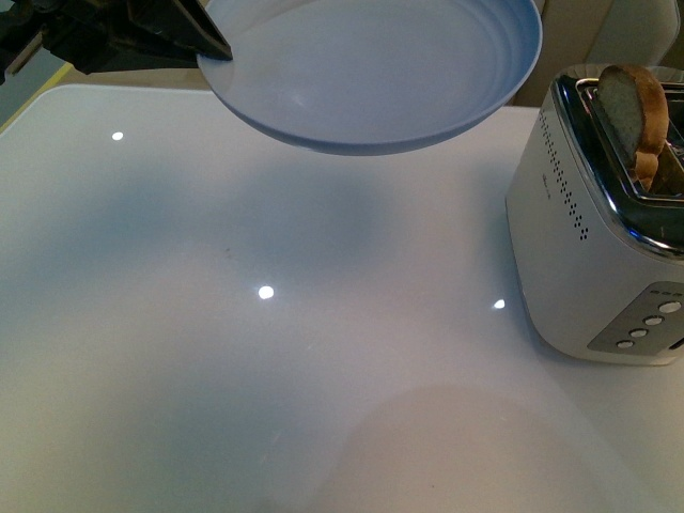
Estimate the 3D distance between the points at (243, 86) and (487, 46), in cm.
15.9
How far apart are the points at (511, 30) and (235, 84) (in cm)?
17.5
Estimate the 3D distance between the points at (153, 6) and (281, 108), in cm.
8.2
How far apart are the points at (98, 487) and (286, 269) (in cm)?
27.1
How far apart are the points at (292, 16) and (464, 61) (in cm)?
12.7
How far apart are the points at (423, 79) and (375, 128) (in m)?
0.054
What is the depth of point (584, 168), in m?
0.339
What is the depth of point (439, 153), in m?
0.211
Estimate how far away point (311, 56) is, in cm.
27.9
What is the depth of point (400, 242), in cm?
52.8
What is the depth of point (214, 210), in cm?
53.1
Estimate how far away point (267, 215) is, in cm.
55.2
